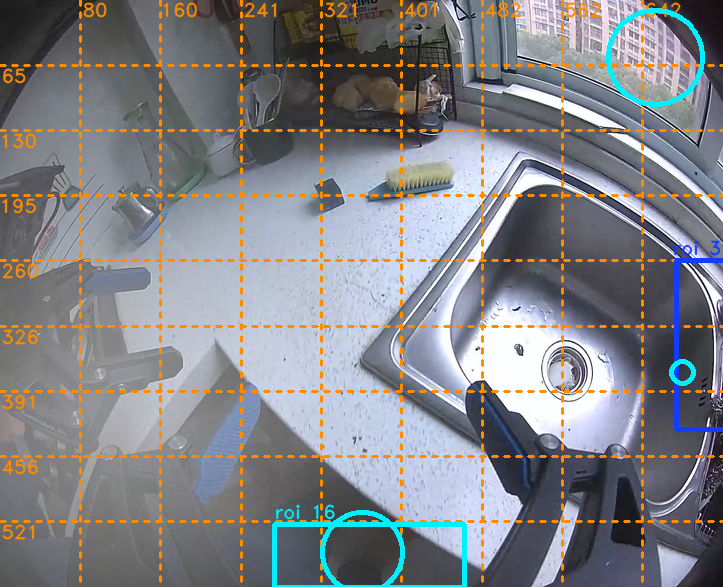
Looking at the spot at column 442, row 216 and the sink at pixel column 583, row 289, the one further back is the sink at pixel column 583, row 289.
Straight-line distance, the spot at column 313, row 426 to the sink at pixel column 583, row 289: 20 in.
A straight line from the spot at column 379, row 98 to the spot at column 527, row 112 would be 10 in long.
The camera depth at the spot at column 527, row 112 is 13 in.
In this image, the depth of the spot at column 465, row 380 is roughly 8 in.
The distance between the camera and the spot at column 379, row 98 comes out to 14 in.
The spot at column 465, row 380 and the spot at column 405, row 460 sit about 3 in from each other.
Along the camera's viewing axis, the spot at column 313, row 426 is 8 in out.
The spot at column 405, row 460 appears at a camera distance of 7 in.
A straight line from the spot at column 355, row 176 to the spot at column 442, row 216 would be 6 in long.
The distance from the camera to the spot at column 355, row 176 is 15 in.
